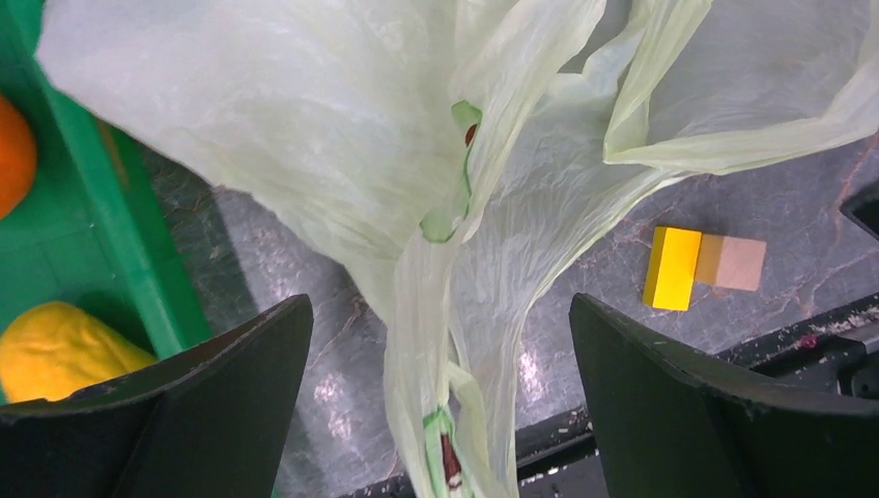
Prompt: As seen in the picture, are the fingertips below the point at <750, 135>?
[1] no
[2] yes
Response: [2]

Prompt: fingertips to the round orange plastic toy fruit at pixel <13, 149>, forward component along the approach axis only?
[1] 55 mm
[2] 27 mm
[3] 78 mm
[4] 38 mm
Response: [3]

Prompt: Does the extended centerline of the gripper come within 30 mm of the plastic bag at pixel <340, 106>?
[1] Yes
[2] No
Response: [2]

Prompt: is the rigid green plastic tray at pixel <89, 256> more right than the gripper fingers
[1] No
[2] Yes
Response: [1]

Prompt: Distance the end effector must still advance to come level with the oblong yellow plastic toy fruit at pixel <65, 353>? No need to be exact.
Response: 10 mm

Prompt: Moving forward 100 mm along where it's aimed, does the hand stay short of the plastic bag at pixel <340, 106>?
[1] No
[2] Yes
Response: [1]

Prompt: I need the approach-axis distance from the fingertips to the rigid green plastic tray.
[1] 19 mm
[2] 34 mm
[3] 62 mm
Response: [3]

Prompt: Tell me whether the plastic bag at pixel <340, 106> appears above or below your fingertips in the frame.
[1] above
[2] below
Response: [1]

